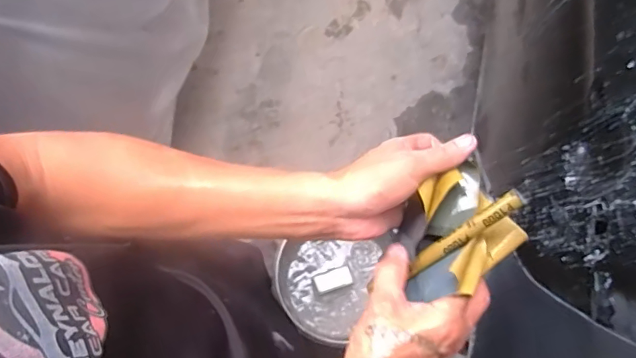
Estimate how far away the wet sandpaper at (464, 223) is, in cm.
39.3
